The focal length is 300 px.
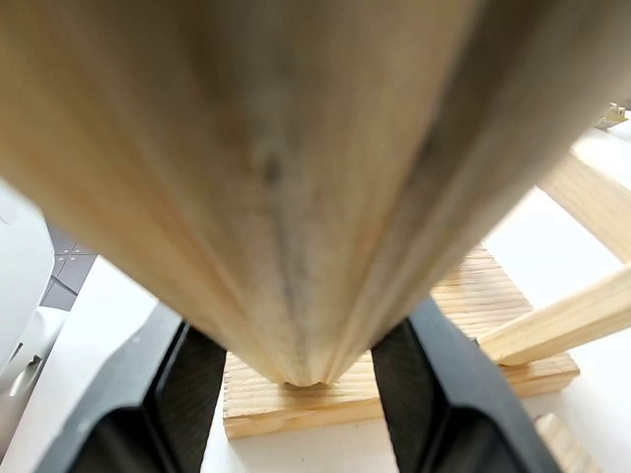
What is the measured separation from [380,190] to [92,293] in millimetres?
274

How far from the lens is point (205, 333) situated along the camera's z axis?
7.4 cm

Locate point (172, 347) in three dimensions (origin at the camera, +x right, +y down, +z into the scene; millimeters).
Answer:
(-29, 19, 63)

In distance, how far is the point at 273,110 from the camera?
0.129 feet

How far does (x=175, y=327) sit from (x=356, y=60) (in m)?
0.061

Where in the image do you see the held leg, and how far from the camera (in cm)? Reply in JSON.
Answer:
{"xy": [287, 188], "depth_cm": 4.5}

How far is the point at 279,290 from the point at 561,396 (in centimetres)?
25.0

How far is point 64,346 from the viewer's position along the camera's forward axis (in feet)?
0.691

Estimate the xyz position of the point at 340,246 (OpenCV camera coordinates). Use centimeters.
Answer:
(0.6, -0.1, 5.2)

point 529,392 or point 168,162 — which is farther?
point 529,392

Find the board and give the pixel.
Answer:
[350, 397]

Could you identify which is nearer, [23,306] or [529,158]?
[529,158]

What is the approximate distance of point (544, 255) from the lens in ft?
0.998

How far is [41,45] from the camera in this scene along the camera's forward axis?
35mm

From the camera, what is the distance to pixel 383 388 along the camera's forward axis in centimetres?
7.7

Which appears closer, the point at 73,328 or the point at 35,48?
the point at 35,48

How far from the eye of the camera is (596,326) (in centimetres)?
15.1

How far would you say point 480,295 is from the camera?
0.760 ft

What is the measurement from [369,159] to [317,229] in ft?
0.045
